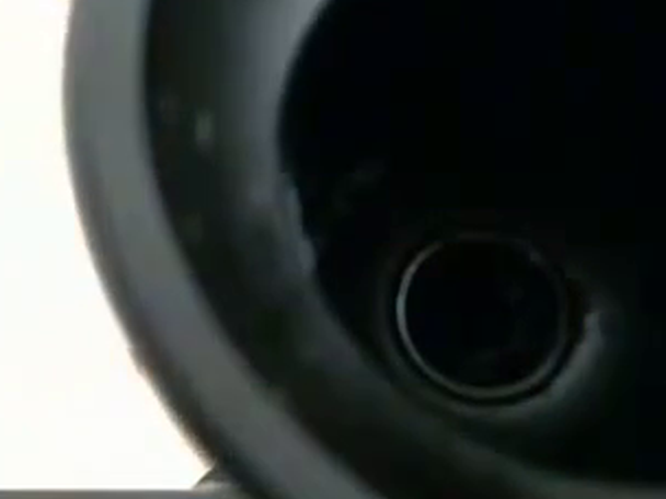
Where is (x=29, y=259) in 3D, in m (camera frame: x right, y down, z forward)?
(-0.172, 0.005, 0.400)

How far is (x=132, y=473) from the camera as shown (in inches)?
13.58

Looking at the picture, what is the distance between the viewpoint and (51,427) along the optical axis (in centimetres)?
35.5

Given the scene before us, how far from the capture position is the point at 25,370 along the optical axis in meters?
0.37

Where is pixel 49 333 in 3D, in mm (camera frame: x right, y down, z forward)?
(-152, 45, 379)

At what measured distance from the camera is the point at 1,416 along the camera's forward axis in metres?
0.36

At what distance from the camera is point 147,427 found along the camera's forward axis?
35.6 cm

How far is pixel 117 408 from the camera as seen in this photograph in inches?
14.18

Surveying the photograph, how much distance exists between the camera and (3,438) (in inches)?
13.84

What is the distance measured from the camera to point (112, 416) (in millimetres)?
358

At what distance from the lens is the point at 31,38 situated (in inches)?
18.94
